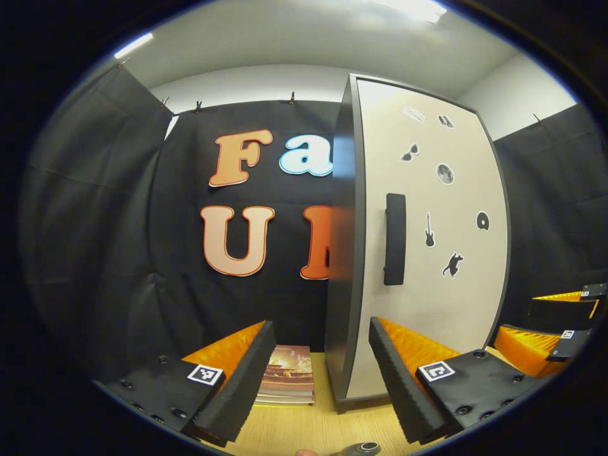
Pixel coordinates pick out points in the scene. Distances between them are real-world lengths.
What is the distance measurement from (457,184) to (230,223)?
741 mm

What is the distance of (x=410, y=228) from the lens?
297 mm

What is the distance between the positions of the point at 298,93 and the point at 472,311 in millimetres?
1254

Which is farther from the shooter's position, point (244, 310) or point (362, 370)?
point (244, 310)

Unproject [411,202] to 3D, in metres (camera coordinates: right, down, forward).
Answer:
(0.178, -0.048, 0.302)

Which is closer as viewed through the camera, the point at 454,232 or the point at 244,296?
the point at 454,232

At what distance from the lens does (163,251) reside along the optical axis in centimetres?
74.2

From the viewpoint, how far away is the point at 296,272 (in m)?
0.722

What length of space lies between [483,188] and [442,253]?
0.217 meters

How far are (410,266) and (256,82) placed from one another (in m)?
1.297

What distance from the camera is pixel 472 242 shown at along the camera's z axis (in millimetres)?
296

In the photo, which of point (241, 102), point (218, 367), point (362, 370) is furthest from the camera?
point (241, 102)

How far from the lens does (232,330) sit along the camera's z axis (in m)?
0.716

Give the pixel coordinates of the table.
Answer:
(306, 424)

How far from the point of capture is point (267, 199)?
2.495 ft

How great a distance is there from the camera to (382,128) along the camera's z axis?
0.320 metres

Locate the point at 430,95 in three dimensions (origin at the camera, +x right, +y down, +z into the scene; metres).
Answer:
(0.316, -0.392, 0.338)

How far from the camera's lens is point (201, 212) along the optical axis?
0.764m
